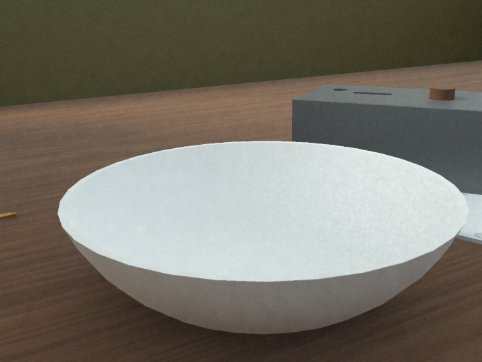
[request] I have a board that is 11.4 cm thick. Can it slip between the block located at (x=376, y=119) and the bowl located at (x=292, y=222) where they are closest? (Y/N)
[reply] N
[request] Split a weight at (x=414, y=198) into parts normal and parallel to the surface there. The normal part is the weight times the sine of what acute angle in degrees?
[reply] 32
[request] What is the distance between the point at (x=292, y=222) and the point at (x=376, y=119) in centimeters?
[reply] 11.6
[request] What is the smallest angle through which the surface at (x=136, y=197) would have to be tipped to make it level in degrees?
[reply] 58
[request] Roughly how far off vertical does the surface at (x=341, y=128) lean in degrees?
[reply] 0
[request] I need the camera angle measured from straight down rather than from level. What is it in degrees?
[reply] 72
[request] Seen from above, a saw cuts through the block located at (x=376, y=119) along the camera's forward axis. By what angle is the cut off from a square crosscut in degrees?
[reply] 26
